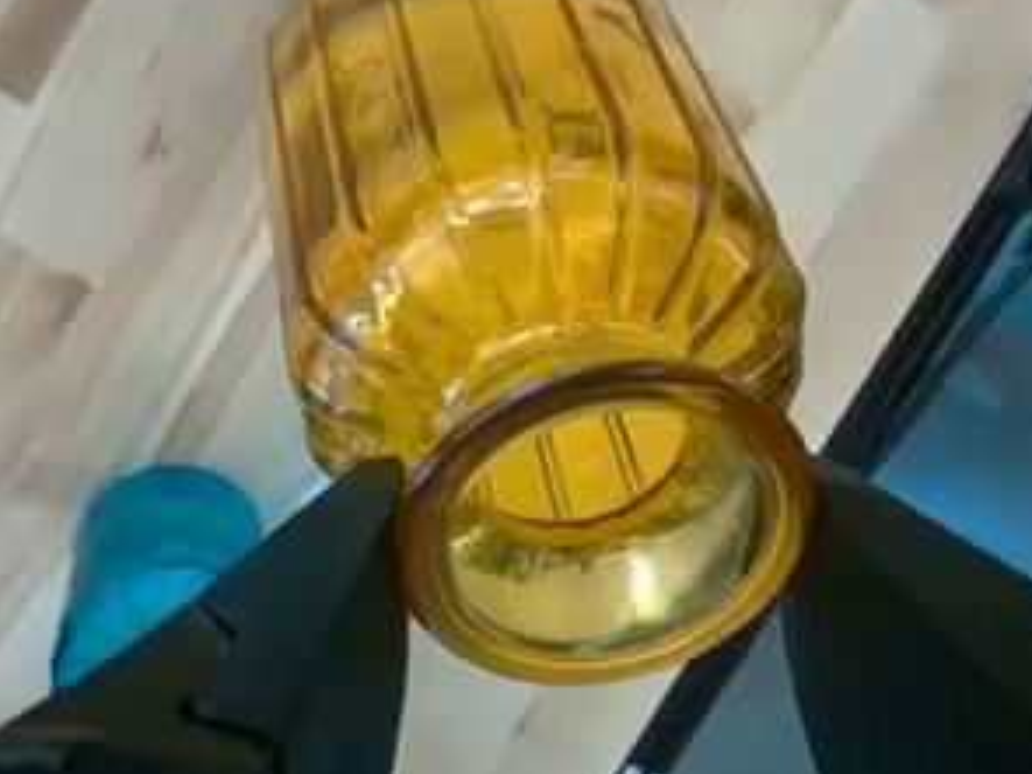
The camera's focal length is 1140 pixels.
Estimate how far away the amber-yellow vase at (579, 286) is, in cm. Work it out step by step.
True span ≈ 5.2 cm
Endpoints: (283, 314), (795, 267)
Span in the image = √((795 - 283)² + (314 - 267)²) = 514 px
Distance = focal length · true span / span in the image = 1140 · 5.2 / 514 = 11.5 cm
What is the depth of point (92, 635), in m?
0.30
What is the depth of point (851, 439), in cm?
46.0
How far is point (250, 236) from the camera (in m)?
0.38
